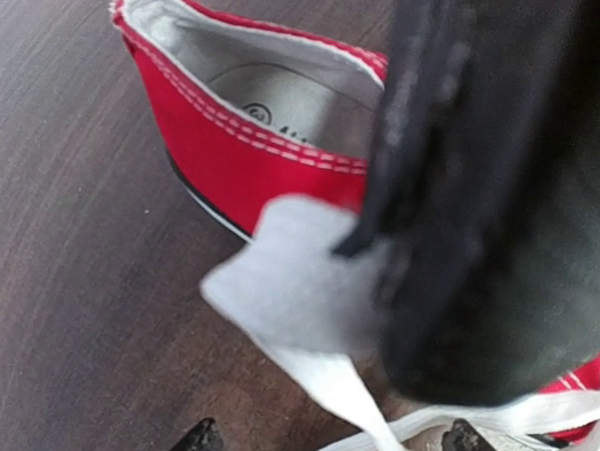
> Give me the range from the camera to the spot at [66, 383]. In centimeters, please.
14.4 centimeters
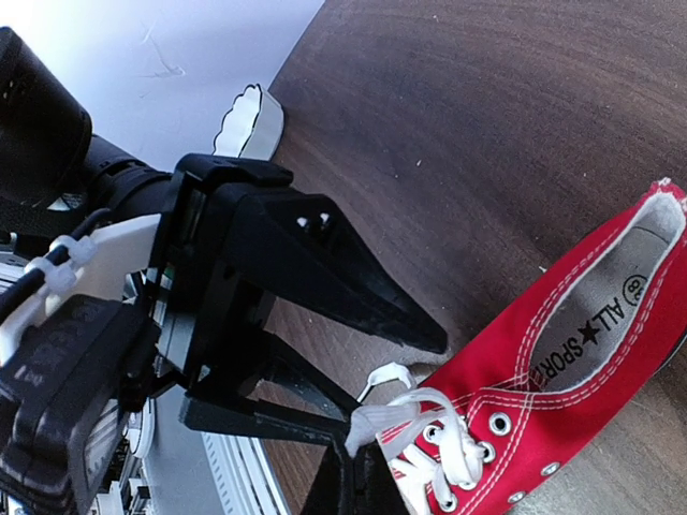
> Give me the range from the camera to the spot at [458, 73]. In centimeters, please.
24.1 centimeters
